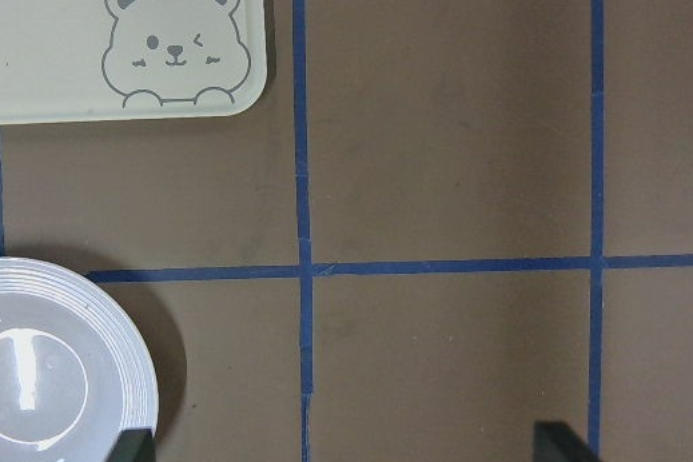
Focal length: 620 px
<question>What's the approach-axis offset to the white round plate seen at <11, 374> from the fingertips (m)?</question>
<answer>0.333 meters</answer>
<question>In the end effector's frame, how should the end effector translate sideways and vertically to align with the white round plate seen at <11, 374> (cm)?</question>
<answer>24.2 centimeters left / 10.9 centimeters down</answer>
